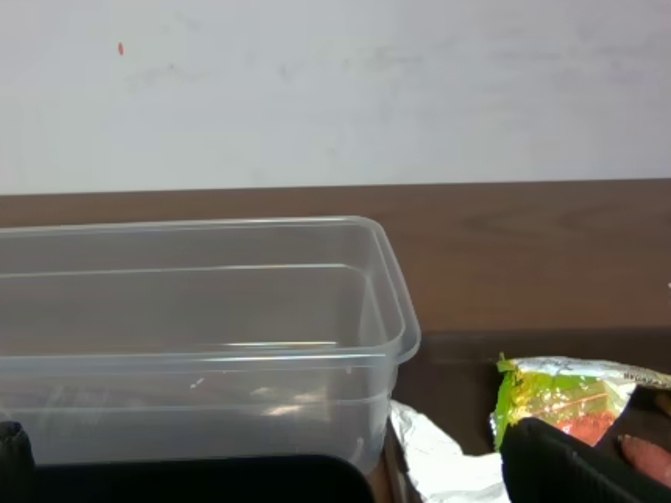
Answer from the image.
The gap between the jaw tips and the white napkin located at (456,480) is about 7.8 inches.
